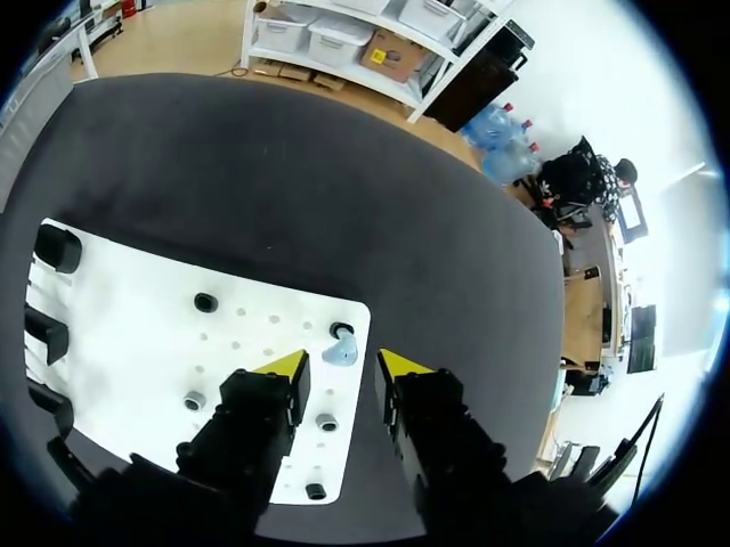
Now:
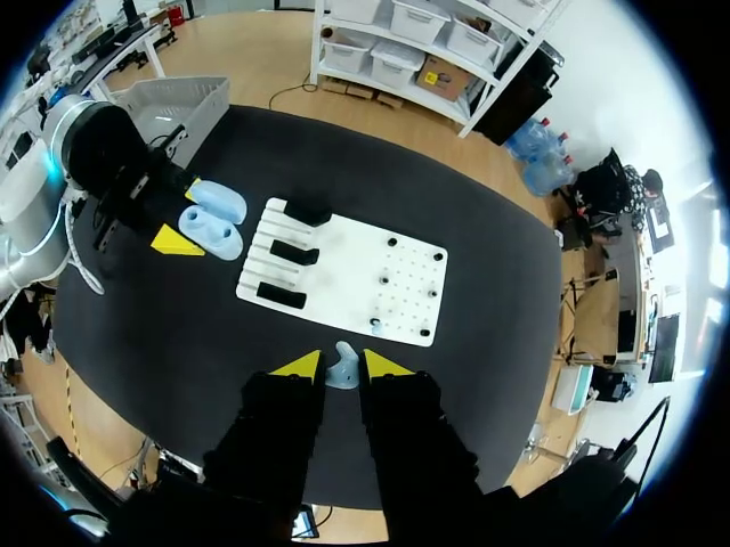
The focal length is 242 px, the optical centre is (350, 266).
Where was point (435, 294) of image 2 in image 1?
[336, 421]
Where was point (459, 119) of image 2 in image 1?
[409, 101]
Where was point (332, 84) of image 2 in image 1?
[264, 67]
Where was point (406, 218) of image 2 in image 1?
[260, 227]
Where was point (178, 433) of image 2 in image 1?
out of view
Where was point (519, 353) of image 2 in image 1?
[510, 442]
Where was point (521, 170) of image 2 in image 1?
[480, 159]
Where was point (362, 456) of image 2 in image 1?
out of view
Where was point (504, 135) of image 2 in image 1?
[460, 121]
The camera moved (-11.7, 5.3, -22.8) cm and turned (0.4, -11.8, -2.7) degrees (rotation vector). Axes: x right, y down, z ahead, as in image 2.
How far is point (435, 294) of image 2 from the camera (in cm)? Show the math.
Same point in image 1: (336, 421)
Lens distortion: too large to triangulate
Depth by eye ≈ 35.3 cm
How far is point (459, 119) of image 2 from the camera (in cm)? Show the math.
Same point in image 1: (409, 101)
Lens distortion: too large to triangulate
Depth by eye ≈ 130.8 cm
